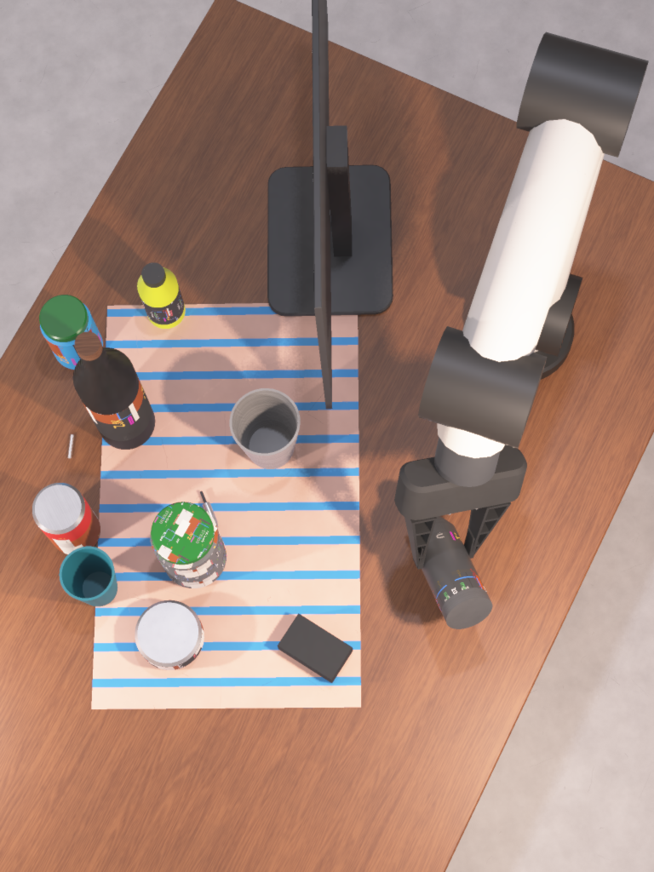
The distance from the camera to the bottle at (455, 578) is 1.95 m.
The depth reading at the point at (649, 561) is 2.74 m.
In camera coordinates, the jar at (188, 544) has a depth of 1.98 m.
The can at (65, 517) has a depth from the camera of 2.02 m.
